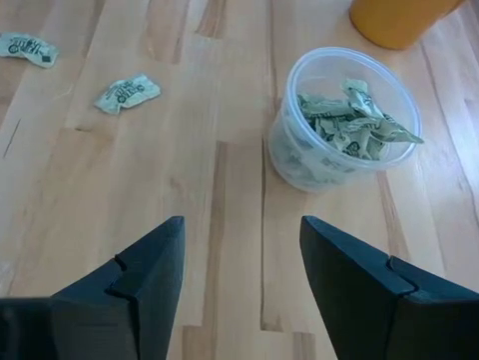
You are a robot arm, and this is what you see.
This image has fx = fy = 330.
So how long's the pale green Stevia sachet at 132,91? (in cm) 5.6 centimetres
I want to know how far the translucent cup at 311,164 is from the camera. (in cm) 24.2 centimetres
